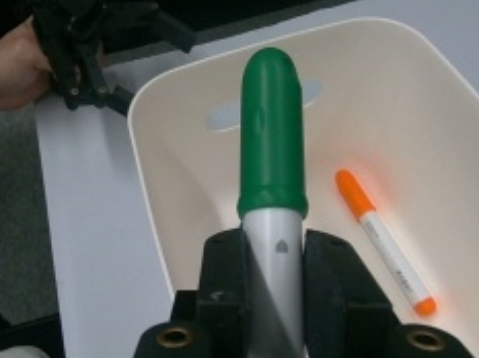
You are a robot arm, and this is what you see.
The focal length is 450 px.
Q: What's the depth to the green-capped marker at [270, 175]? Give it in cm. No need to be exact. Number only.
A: 11
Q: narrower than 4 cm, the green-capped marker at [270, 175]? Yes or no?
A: Yes
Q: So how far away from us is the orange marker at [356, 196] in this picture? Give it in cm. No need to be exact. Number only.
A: 36
